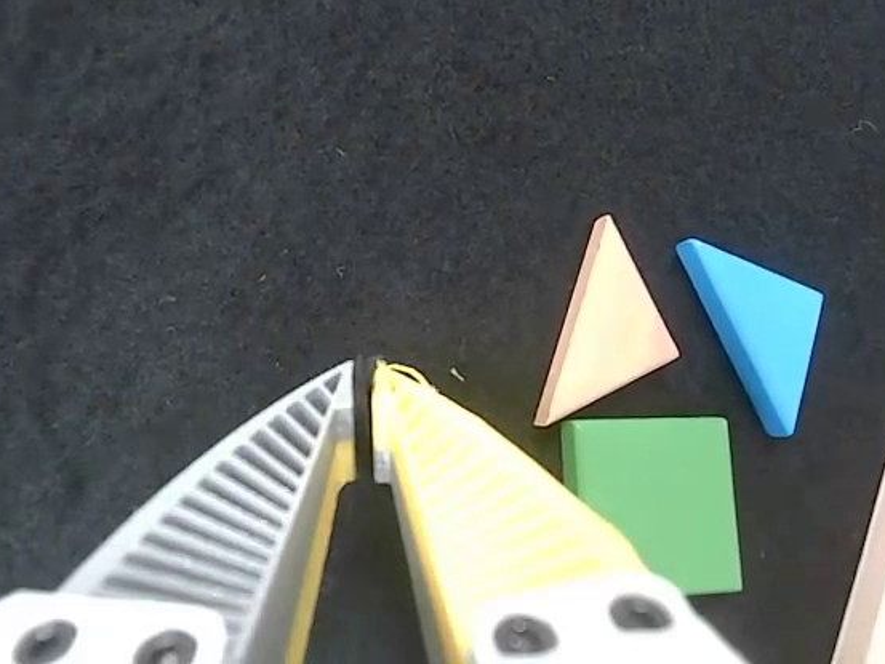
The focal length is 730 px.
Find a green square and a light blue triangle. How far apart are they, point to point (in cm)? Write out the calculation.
Green square: at (653, 501), depth ≈ 14.9 cm
Light blue triangle: at (757, 325), depth ≈ 16.1 cm
Offset in the image plane ≈ 4.4 cm
Depth offset = 16.1 - 14.9 = 1.2 cm
Straight-line distance = √(offset in the image plane² + depth offset²) = √(4.4² + 1.2²) = 4.6 cm
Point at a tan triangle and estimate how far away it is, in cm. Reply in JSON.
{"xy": [608, 325], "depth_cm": 15.5}
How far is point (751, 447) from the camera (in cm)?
16.4
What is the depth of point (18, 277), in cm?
14.8
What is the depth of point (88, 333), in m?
0.148
